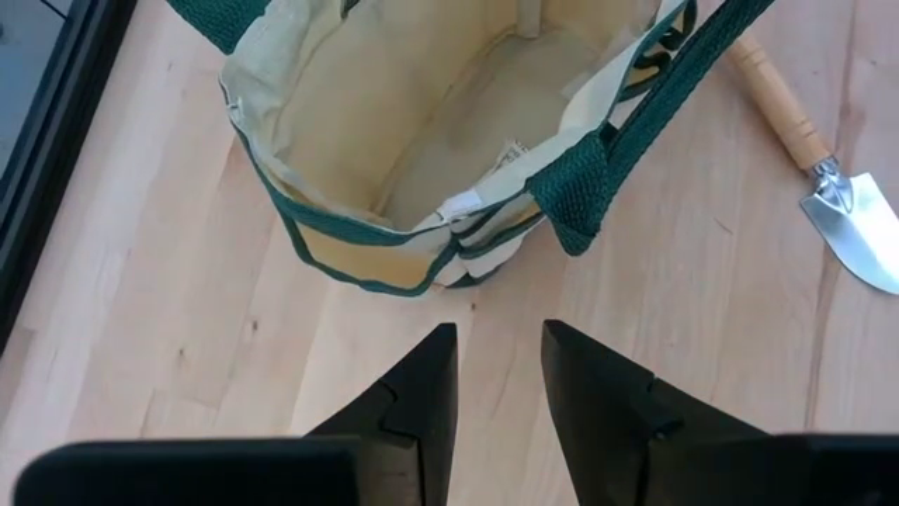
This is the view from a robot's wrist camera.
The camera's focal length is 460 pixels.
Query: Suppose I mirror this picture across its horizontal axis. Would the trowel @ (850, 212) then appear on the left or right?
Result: Right.
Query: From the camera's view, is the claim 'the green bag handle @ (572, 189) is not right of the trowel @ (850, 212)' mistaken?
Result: No.
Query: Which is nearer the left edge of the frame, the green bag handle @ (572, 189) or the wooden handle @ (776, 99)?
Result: The green bag handle.
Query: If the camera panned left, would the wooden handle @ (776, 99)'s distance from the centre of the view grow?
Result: Yes.
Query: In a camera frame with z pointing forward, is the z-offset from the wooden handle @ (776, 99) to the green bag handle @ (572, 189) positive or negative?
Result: Negative.
